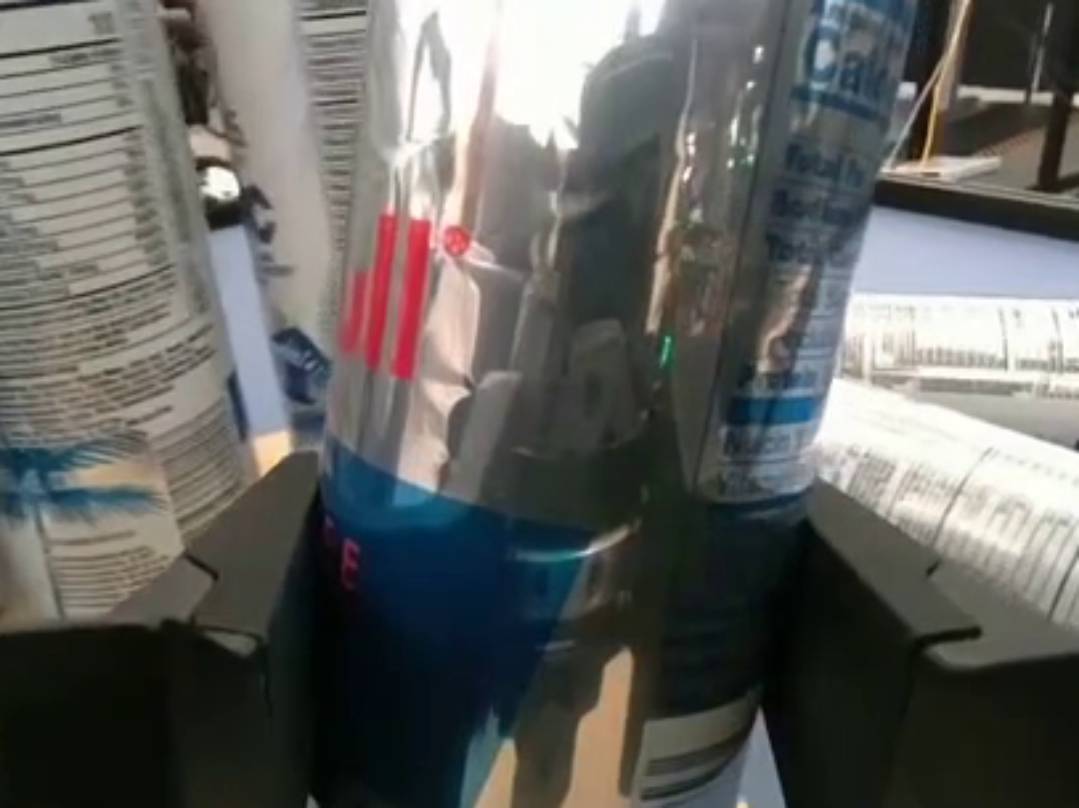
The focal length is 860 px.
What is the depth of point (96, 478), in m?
0.181
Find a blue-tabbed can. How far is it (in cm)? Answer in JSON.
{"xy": [624, 131], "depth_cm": 6.7}
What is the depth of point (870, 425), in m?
0.228
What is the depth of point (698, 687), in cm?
7.8
